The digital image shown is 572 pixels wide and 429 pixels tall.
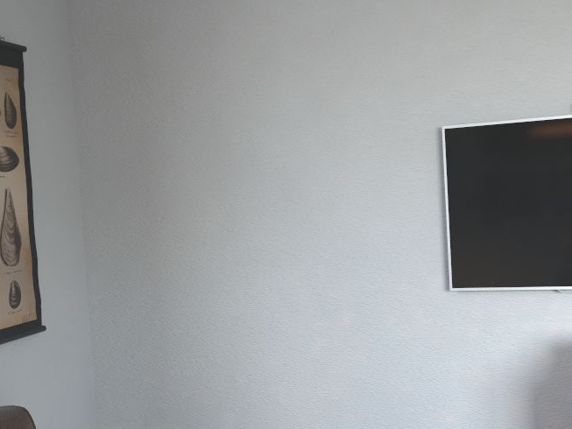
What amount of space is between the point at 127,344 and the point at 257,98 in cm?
122

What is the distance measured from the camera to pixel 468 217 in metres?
2.88

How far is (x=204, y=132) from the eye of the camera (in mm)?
3228

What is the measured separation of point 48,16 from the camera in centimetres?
327

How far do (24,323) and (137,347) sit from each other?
1.92 ft

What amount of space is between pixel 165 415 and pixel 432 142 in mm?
1617

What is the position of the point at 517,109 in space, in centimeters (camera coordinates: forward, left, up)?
(286, -83, 37)

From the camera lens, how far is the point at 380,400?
3051mm

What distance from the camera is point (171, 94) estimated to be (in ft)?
10.7

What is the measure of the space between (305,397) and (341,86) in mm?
1249

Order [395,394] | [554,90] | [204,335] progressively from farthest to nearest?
[204,335] > [395,394] > [554,90]

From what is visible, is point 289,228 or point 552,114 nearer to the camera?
point 552,114

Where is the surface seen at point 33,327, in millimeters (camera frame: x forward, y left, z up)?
(2990, 992, -446)

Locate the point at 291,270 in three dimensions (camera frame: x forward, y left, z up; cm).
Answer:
(314, -2, -23)

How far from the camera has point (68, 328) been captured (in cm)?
328

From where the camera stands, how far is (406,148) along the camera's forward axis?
2.98 meters

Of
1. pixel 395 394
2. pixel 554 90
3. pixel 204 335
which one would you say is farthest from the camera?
pixel 204 335

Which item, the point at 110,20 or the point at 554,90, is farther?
the point at 110,20

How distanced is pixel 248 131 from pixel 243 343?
0.88 metres

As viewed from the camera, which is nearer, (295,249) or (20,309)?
(20,309)

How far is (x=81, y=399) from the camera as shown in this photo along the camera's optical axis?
3346 mm

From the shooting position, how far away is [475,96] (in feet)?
9.50

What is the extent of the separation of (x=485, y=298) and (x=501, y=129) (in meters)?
0.62
